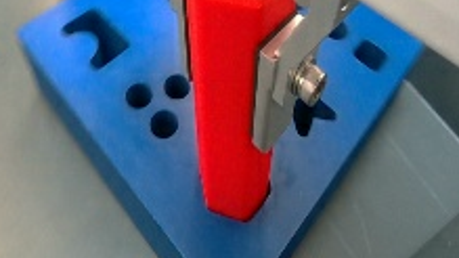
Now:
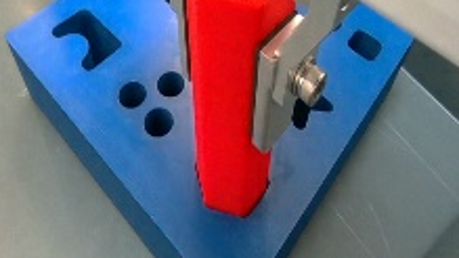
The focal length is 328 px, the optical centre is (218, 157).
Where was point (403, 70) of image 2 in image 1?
[406, 83]
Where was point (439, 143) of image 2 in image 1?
[432, 155]
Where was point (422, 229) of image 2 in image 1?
[406, 237]
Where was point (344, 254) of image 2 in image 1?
[326, 251]
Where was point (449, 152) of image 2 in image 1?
[442, 165]
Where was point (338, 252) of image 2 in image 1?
[320, 249]
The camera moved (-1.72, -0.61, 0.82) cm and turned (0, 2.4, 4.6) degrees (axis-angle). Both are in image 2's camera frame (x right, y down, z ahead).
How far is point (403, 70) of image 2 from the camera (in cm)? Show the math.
Same point in image 1: (406, 83)
Lens distortion: small, but non-square pixels can throw off triangulation
Estimated depth ≈ 31.2 cm
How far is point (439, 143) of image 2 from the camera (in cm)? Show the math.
Same point in image 1: (432, 155)
Lens distortion: small
Without the rotation = (432, 155) rotated by (0, -2.4, -4.6) degrees = (412, 139)
Disparity in x = 412 − 439 = -27 px
Pixels from centre = 412 − 218 = 194 px
Depth = (focal length × move right − pixels from centre × move ahead) ÷ disparity = (328 × (-1.72) − 194 × 0.82) ÷ (-27) = (-564.16 − 159.08) ÷ (-27) = -723.24 ÷ (-27) = 26.8 cm
